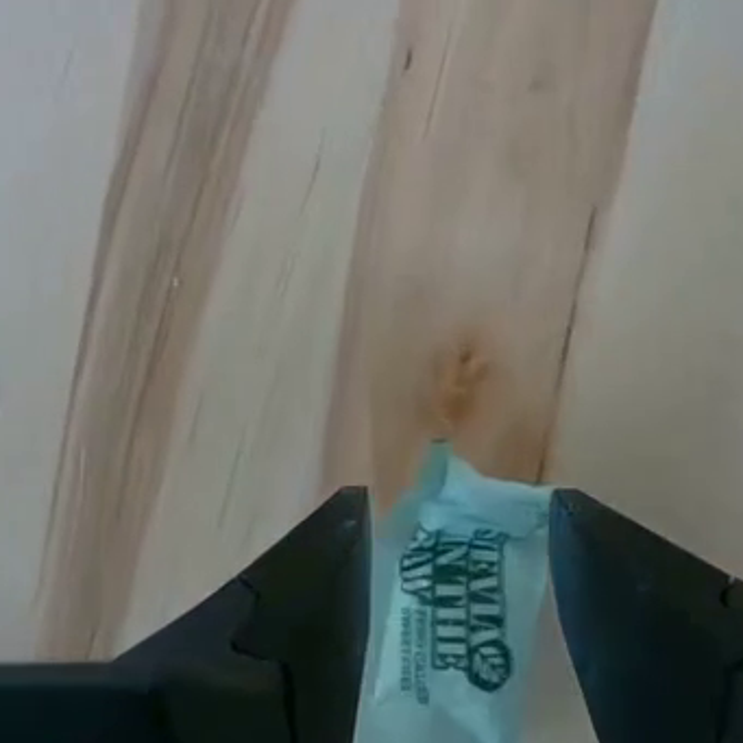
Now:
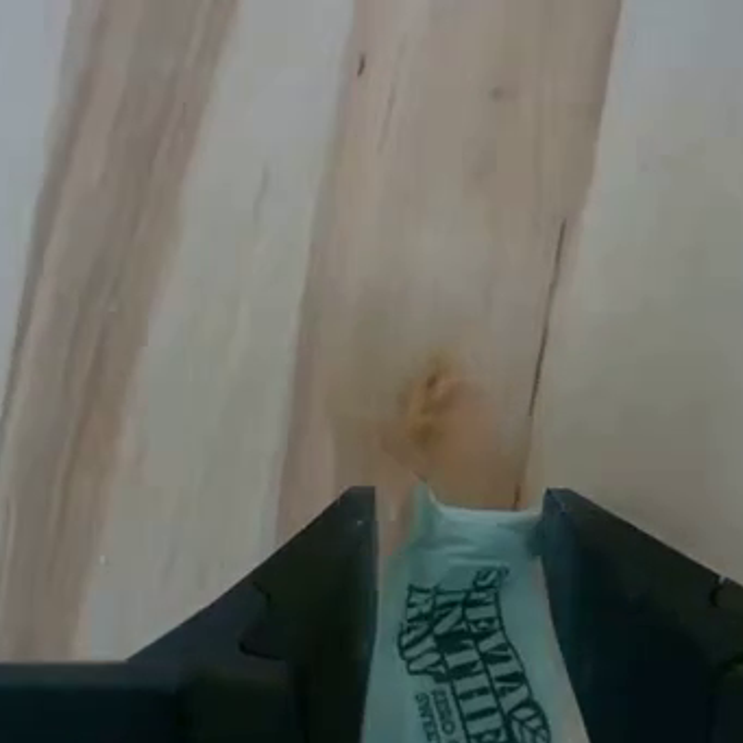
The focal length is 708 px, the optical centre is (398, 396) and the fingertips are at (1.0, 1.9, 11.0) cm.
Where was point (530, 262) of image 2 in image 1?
[561, 247]
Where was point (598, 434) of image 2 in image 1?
[619, 413]
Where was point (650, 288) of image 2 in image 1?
[674, 278]
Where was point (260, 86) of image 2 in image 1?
[313, 78]
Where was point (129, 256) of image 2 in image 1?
[191, 234]
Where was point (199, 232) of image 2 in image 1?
[254, 213]
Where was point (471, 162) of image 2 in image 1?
[507, 152]
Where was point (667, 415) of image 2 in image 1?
[686, 398]
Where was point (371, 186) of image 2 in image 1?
[414, 172]
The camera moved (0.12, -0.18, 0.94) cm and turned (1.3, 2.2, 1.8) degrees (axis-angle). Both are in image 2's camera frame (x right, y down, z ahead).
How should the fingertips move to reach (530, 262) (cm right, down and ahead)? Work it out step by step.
Match in image 1: (561, 247)
Lens distortion: small
Without the rotation = (561, 247) rotated by (-1.3, -2.2, -1.8) degrees = (528, 260)
Shift in x = 528 - 530 = -2 px, too small to triangulate
Depth by eye: about 11.5 cm
Right of the camera = (x - centre x) * depth / focal length = (530 - 398) * 11.5 / 708 = 2.1 cm
Down from the camera = (y - centre y) * depth / focal length = (262 - 396) * 11.5 / 708 = -2.2 cm
From the fingertips = (right, down, depth) - fingertips = (2.1, -2.2, 11.5) - (1.0, 1.9, 11.0) = (1.1, -4.1, 0.5) cm
Between the fingers? no
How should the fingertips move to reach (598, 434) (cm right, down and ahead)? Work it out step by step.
Match in image 1: (619, 413)
Lens distortion: small
Without the rotation = (619, 413) rotated by (-1.3, -2.2, -1.8) degrees = (590, 422)
Shift in y = 422 - 434 = -12 px
Pixels from centre = 422 - 396 = 26 px
Depth = (focal length * move down - pixels from centre * move ahead) / shift = (708 * (-0.18) - 26 * 0.94) / (-12) = (-127.44 - 24.44) / (-12) = -151.88 / (-12) = 12.7 cm
Right of the camera = (x - centre x) * depth / focal length = (598 - 398) * 12.7 / 708 = 3.6 cm
Down from the camera = (y - centre y) * depth / focal length = (434 - 396) * 12.7 / 708 = 0.7 cm
From the fingertips = (right, down, depth) - fingertips = (3.6, 0.7, 12.7) - (1.0, 1.9, 11.0) = (2.6, -1.2, 1.7) cm
Between the fingers? no
